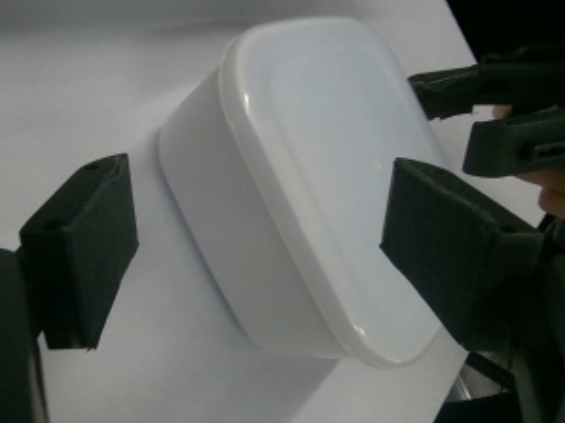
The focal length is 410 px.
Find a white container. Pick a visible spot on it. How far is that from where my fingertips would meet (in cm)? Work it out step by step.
Where the fingertips would meet: pixel (251, 177), depth: about 10.8 cm
White container: pixel (292, 128), depth: about 13.4 cm
Forward = object depth - fingertip depth = 13.4 - 10.8 = 2.6 cm
Right of the fingertips: about 1.5 cm
Down from the fingertips: about -1.7 cm
Total distance = sqrt(forward^2 + right^2 + down^2) = sqrt(2.6^2 + 1.5^2 + (-1.7)^2) = 3.4 cm
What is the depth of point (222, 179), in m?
0.144
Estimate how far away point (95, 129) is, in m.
0.161
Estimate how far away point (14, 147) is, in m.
0.140
